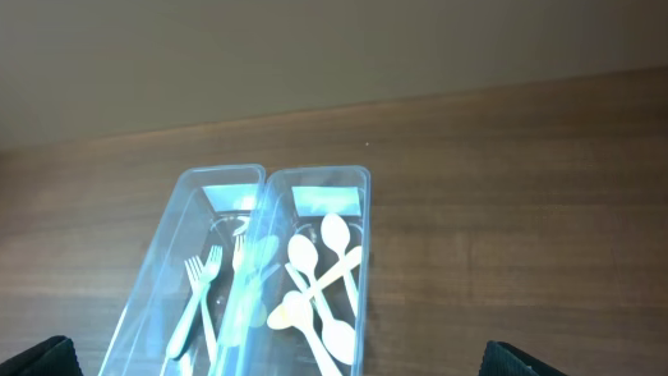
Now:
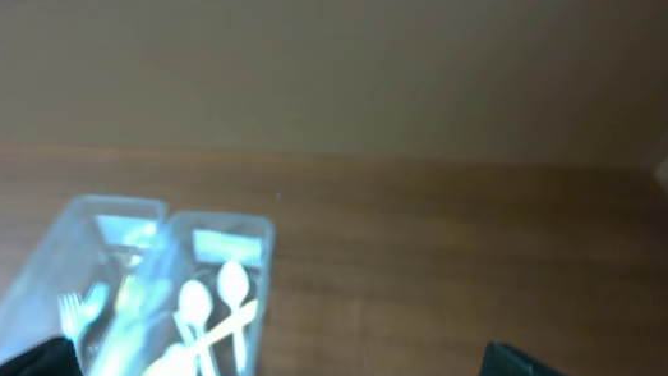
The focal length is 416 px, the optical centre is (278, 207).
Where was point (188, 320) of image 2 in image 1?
[299, 269]
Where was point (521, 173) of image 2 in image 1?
[641, 77]
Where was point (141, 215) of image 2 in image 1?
[242, 180]
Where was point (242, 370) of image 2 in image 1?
[355, 309]
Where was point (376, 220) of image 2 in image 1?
[471, 154]
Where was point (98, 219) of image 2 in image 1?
[205, 189]
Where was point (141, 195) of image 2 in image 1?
[237, 163]
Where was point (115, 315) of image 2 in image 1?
[233, 271]
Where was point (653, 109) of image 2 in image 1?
out of view
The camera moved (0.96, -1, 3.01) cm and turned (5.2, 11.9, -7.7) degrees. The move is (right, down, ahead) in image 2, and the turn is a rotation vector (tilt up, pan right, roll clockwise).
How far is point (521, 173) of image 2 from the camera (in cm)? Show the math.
In image 1: (641, 77)
Lens distortion: small
With the camera's turn undone = (641, 77) rotated by (-5.2, -11.9, 7.7) degrees = (515, 169)
Shift in x = 515 − 521 = -6 px, too small to triangulate
Estimated depth ≈ 68.0 cm
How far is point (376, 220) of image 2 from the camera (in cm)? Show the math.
In image 1: (471, 154)
Lens distortion: small
With the camera's turn undone = (471, 154) rotated by (-5.2, -11.9, 7.7) degrees = (376, 213)
Shift in y = 213 − 220 = -7 px, too small to triangulate
Estimated depth ≈ 61.9 cm
